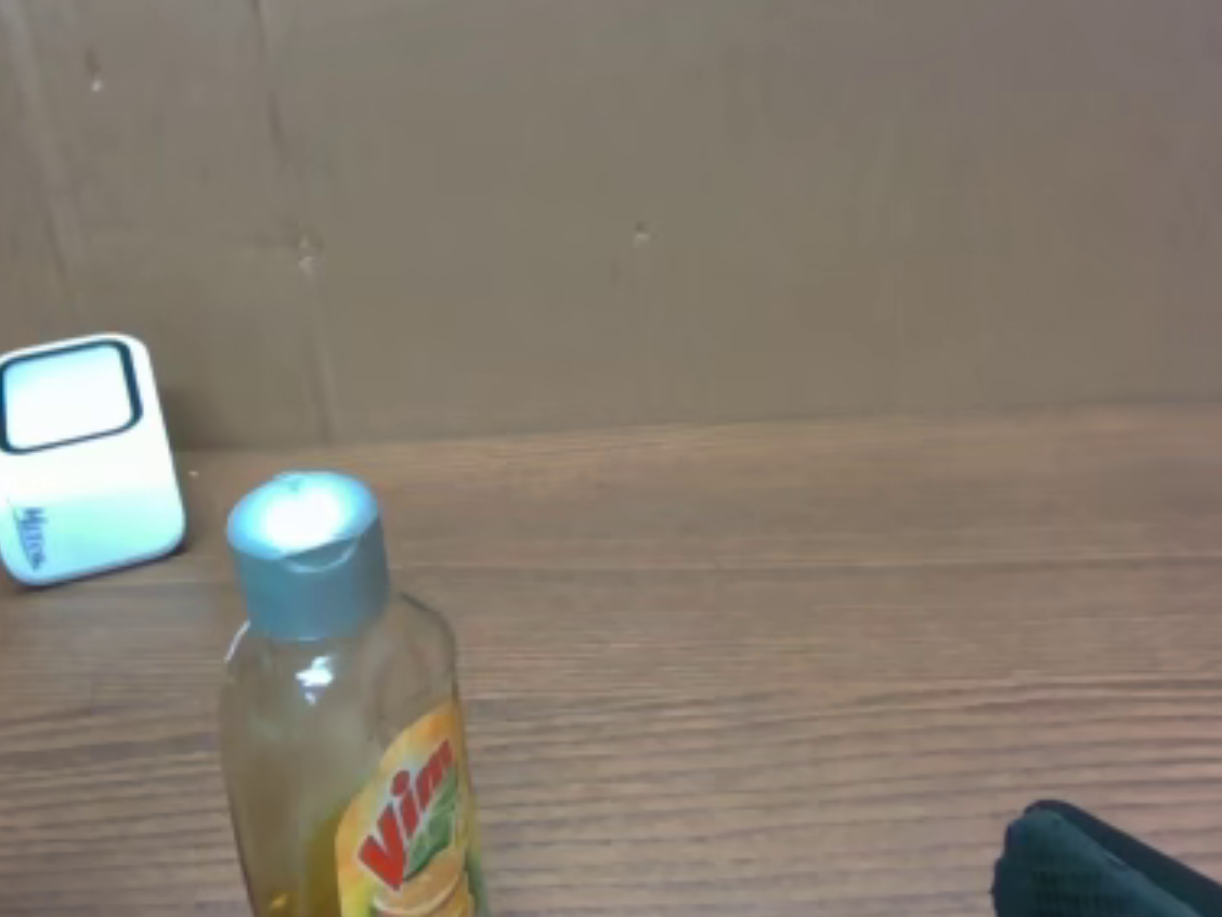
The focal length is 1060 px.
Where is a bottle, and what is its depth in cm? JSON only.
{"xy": [336, 707], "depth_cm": 21.6}
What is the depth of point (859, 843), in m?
0.33
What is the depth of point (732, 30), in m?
0.54
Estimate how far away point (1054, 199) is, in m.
0.56
